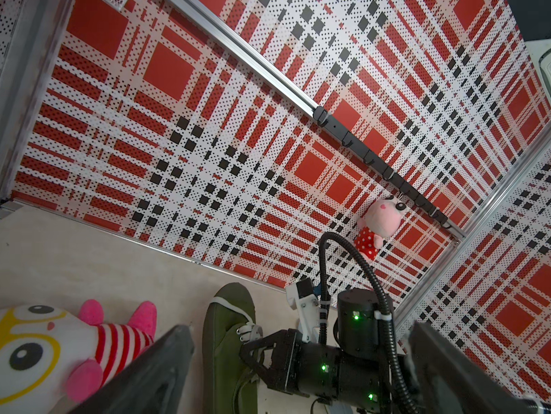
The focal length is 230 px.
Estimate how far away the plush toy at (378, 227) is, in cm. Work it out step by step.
True size ~ 8.9 cm
Edge pixels: (364, 216), (390, 236)
Size in pixels = sqrt((390 - 364)**2 + (236 - 216)**2) = 33 px
Distance = focal length * true size / size in pixels = 230 * 8.9 / 33 = 62.0 cm
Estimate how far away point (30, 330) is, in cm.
22.4
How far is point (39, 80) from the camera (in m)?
0.387
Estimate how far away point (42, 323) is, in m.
0.234
